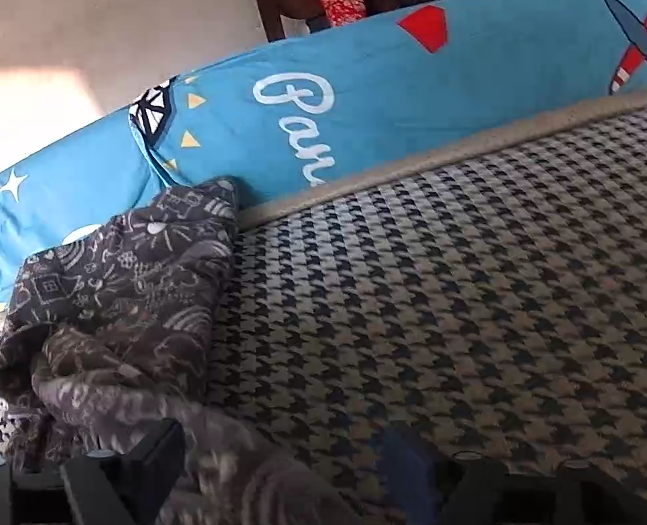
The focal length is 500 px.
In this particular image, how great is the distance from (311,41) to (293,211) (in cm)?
20.1

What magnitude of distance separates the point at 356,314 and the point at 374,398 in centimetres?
8.5

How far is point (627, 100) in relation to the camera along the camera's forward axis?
535mm

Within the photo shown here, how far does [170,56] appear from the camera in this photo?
4.515 ft

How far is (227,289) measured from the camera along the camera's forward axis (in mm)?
452

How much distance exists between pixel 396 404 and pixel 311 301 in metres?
0.13

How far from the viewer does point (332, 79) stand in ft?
1.75

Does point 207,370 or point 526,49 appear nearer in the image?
point 207,370

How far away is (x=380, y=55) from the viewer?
0.53 m

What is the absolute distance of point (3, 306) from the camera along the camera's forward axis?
0.56 meters

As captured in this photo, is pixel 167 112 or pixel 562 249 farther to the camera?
pixel 167 112

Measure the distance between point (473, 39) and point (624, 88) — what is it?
22.1cm

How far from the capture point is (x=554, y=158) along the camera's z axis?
0.47 m

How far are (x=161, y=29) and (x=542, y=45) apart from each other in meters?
1.19

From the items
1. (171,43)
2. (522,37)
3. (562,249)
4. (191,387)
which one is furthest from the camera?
(171,43)

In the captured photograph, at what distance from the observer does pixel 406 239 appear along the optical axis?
433 millimetres

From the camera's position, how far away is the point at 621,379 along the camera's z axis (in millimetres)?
250

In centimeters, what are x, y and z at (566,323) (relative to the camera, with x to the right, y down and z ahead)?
(16.3, 3.7, 30.4)

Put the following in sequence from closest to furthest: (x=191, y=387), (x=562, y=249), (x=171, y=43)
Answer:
(x=191, y=387) < (x=562, y=249) < (x=171, y=43)

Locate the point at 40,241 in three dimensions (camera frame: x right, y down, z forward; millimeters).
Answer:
(-352, -33, 555)

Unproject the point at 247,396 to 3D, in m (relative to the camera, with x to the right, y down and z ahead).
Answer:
(-0.053, 0.094, 0.339)

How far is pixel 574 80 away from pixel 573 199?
9.35 inches

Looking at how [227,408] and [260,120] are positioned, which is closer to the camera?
[227,408]
